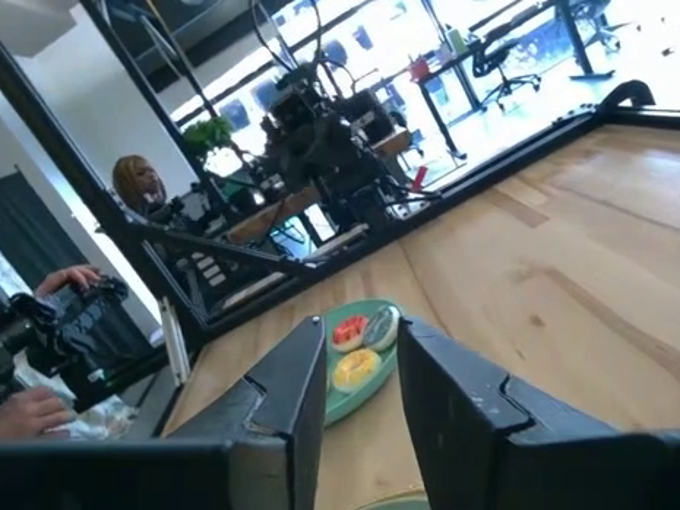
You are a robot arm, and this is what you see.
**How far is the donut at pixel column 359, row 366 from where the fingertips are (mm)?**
349 millimeters

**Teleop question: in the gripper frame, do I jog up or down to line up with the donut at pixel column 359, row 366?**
down

